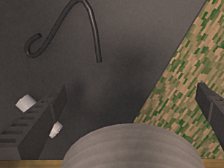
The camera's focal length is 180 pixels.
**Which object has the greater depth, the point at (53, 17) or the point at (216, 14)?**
The point at (216, 14).

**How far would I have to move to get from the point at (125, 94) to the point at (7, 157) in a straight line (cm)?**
15.4 centimetres.

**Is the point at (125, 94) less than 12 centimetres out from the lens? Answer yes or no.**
No.

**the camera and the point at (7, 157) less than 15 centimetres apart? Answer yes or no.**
Yes.

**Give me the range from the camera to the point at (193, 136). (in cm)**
103.7 centimetres.

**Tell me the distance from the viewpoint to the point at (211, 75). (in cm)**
85.4 centimetres.

